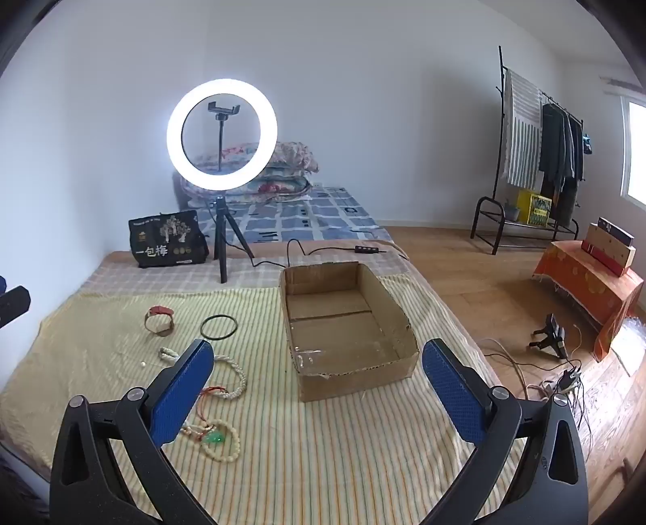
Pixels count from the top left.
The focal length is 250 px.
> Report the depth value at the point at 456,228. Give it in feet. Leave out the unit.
6.4
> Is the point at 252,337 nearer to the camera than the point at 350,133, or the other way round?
point at 252,337
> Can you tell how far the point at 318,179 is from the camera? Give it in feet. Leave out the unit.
5.6
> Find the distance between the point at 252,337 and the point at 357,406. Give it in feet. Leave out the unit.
0.7
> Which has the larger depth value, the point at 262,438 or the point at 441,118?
point at 441,118
